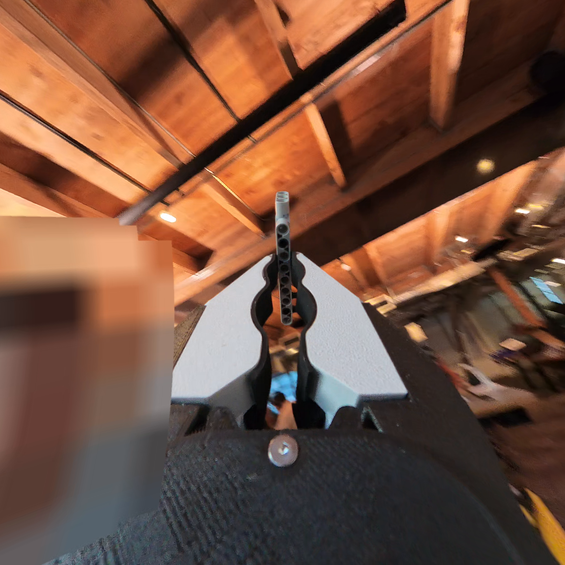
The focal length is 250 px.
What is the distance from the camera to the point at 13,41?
1.573 meters

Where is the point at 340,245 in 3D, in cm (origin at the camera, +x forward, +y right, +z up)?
(316.6, 75.2, 48.0)

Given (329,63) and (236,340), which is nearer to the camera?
(236,340)

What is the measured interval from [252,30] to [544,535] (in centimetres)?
271.2

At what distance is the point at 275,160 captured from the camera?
280.8cm

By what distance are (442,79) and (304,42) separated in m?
1.388

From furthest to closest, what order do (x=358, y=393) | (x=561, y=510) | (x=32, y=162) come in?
(x=32, y=162)
(x=561, y=510)
(x=358, y=393)

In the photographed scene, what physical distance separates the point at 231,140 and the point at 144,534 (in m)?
2.398

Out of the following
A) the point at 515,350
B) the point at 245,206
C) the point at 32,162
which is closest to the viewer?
the point at 32,162

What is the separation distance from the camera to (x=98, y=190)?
2588mm

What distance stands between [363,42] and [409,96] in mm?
1190

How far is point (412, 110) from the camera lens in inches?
105.69

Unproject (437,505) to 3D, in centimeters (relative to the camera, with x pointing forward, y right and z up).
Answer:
(4.3, 2.7, -3.8)

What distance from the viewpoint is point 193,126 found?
2.277 meters

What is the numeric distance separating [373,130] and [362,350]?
3.375m

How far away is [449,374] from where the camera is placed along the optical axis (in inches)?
79.52

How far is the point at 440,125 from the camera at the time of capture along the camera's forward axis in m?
2.689

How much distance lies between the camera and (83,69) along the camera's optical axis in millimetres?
1636

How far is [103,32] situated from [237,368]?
100.92 inches

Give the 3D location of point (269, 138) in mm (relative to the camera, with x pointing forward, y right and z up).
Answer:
(2563, -130, 1498)

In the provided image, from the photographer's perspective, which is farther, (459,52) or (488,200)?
(488,200)

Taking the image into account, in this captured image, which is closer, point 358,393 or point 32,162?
point 358,393

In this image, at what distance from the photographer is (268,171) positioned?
290.3 cm
